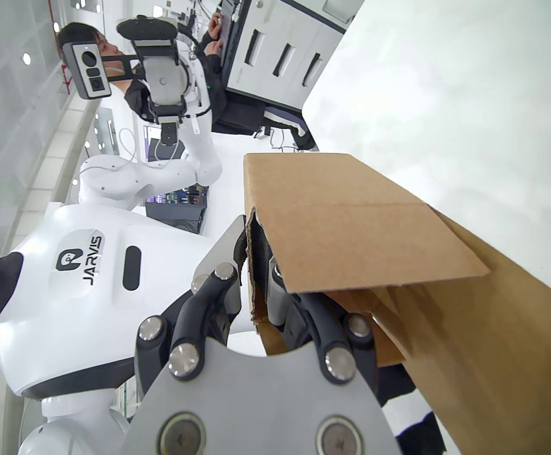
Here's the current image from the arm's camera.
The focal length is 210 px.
- What's the distance to the point at column 51, row 312 from the camera position (cm)? A rough figure will do.
- 25cm
- Given the carton seen at column 343, row 207 and the point at column 49, row 331, return the one farther from the camera.
- the point at column 49, row 331
- Is the point at column 318, row 35 less than 50cm out from the lens? Answer yes or no.
- no
- Does the camera see the point at column 242, row 318 at a greater distance than the point at column 441, row 151? Answer yes or no.
- yes
- Estimate how far from the lens the point at column 57, row 254 is. Measure in cm. A rough figure will do.
- 27cm
